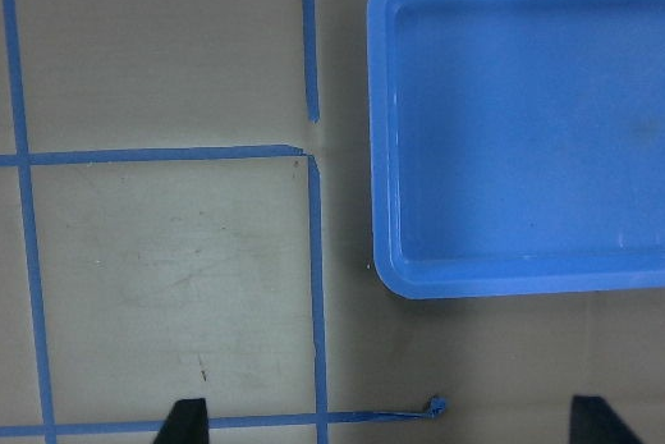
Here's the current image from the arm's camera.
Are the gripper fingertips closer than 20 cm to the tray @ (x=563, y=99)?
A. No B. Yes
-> A.
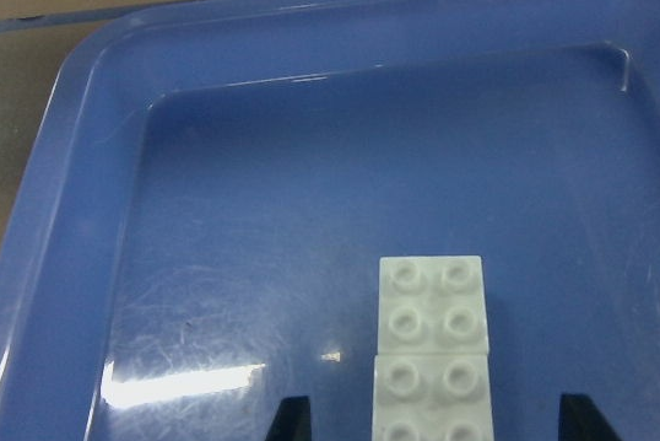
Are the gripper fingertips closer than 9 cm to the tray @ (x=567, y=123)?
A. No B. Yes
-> A.
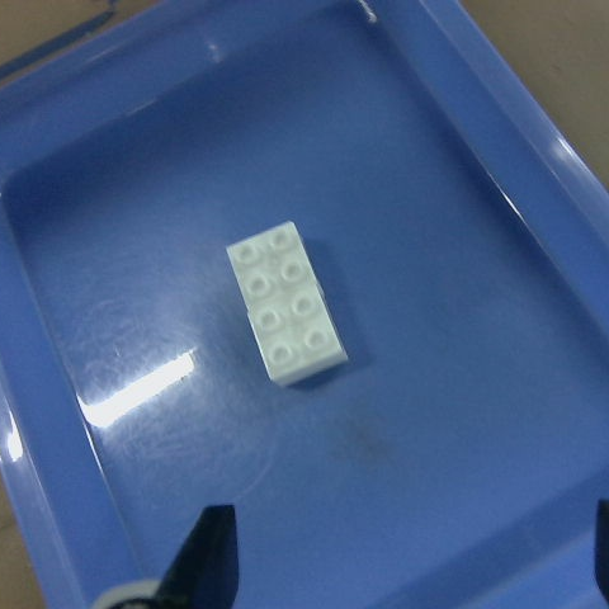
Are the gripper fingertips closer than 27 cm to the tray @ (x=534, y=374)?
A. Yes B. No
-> A.
